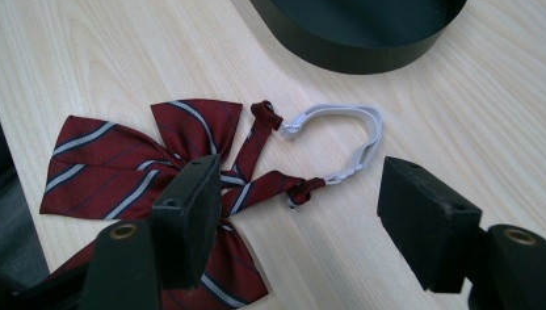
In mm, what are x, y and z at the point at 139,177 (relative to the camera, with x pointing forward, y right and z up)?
(174, -81, -14)

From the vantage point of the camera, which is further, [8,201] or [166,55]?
[8,201]

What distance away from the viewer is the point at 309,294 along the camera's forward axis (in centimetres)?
16.3

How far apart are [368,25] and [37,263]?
329mm

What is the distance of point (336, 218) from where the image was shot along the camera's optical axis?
0.18 meters

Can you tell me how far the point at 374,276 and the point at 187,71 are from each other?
0.18 m

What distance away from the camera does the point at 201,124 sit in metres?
0.18

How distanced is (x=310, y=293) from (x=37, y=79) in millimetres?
233

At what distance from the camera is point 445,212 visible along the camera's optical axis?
2.65 inches

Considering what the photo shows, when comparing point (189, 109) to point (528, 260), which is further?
point (189, 109)

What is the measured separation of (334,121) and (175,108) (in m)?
0.11

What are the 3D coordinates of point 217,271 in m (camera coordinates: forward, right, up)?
(0.154, -0.030, -0.063)

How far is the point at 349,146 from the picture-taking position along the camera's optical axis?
0.19m

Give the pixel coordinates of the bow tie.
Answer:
(158, 167)

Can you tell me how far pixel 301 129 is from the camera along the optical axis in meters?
0.18

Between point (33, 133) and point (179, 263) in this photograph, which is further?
point (33, 133)

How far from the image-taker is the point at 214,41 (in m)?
0.21

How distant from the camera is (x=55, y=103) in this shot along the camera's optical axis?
0.19m
